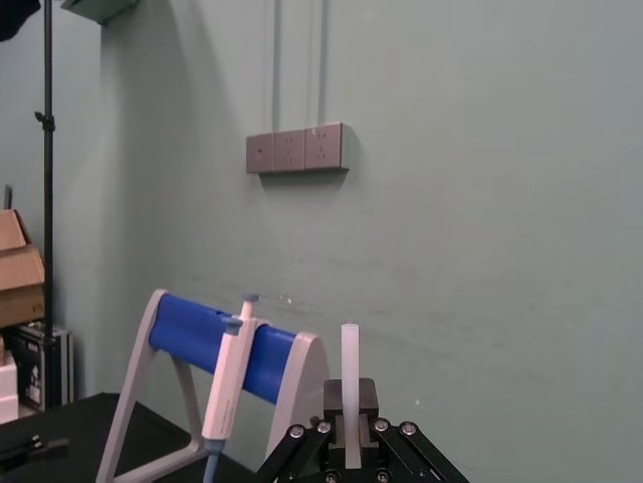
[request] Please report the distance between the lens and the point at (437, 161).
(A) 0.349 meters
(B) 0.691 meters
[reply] (B)
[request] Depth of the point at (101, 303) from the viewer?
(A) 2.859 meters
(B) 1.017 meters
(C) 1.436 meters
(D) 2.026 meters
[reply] (C)
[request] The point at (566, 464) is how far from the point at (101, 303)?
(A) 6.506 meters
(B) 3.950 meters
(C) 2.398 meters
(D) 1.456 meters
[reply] (D)
